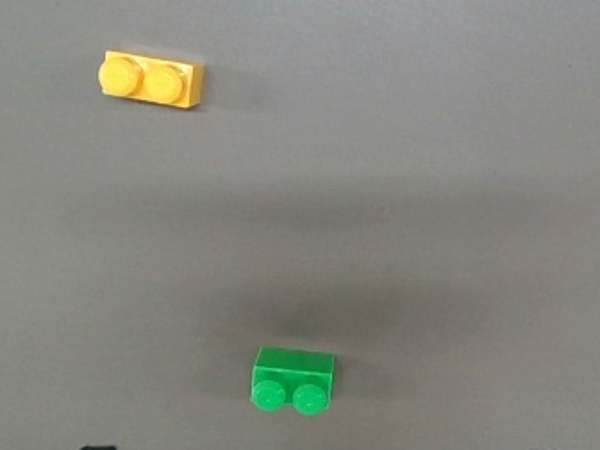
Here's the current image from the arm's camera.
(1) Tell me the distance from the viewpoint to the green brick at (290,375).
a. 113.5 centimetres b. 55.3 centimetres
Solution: b. 55.3 centimetres
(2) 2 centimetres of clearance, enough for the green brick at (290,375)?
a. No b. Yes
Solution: a. No
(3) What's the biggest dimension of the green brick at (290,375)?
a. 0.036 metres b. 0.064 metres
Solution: b. 0.064 metres
